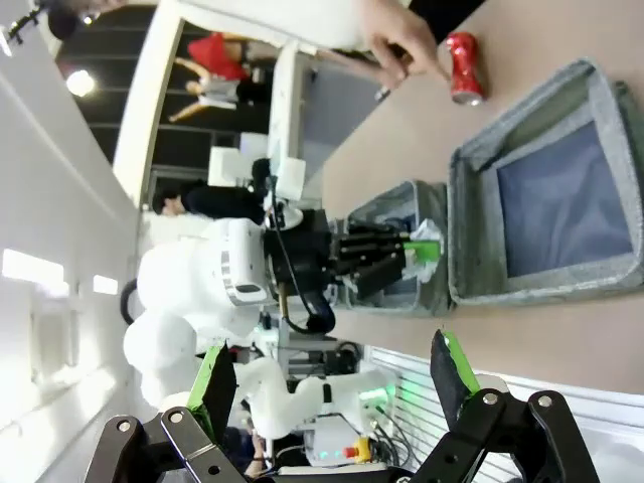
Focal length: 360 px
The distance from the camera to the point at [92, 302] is 348.8 centimeters.
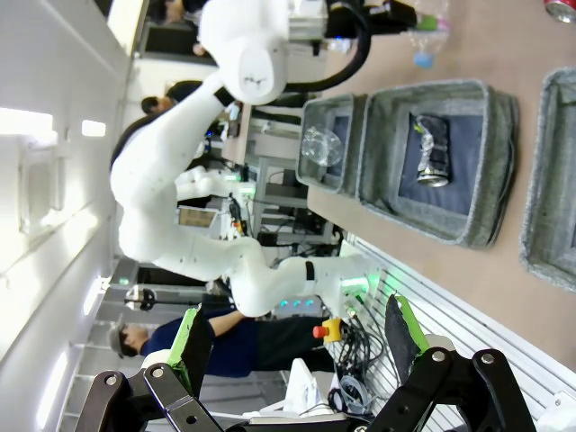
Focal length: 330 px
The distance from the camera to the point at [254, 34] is 40.1 centimeters.
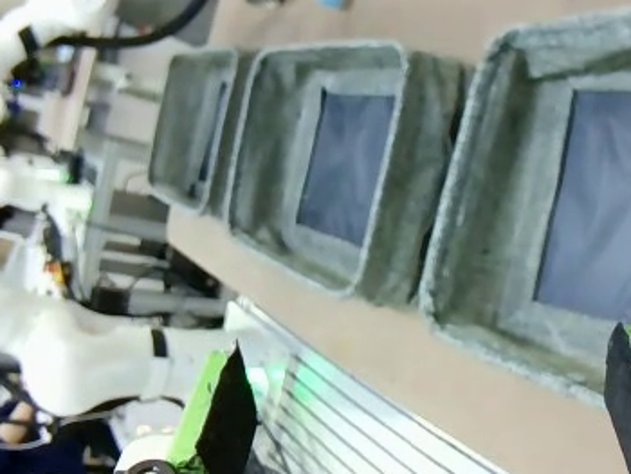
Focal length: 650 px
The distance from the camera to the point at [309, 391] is 96.8 centimeters.
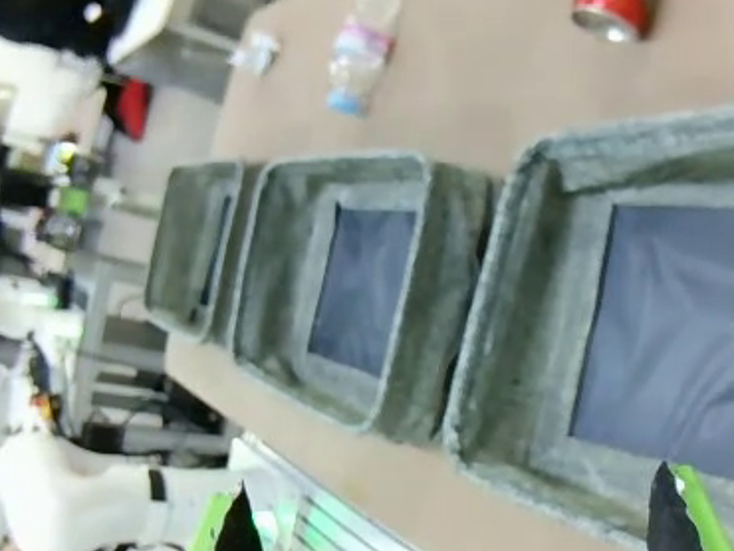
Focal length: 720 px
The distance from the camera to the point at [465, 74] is 64.4 centimeters.
